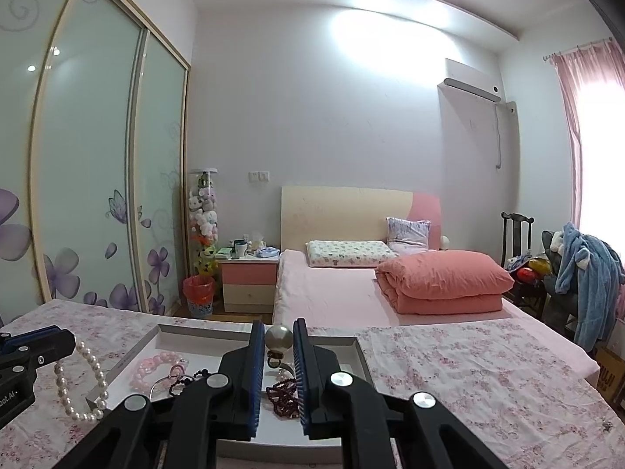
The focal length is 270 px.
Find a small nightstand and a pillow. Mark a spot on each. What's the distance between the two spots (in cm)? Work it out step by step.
Small nightstand: at (249, 282), depth ≈ 212.0 cm
Pillow: at (350, 252), depth ≈ 196.7 cm
Gap in the image plane ≈ 79.8 cm
Depth gap = 212.0 − 196.7 = 15.3 cm
Straight-line distance = √(gap in the image plane² + depth gap²) = √(79.8² + 15.3²) = 81.3 cm
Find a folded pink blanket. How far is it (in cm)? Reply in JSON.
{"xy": [442, 282], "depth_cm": 110.2}
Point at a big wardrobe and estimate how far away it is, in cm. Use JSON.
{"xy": [82, 173], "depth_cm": 103.0}
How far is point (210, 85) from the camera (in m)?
2.093
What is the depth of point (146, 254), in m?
1.707
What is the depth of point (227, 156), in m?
2.248
